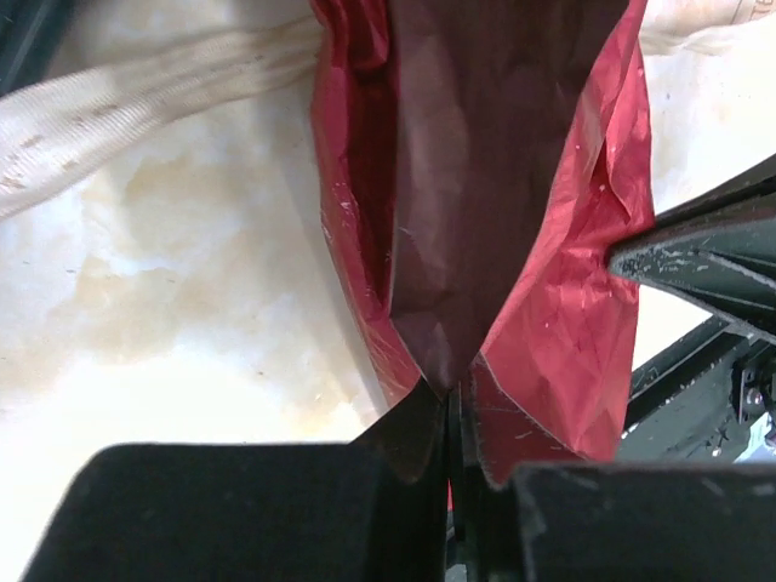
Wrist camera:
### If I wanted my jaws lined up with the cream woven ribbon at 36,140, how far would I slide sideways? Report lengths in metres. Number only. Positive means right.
-0.092

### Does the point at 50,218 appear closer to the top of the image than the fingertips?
yes

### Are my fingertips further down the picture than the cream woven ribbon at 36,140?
yes

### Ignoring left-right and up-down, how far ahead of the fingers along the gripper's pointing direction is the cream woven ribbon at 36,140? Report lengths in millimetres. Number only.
17

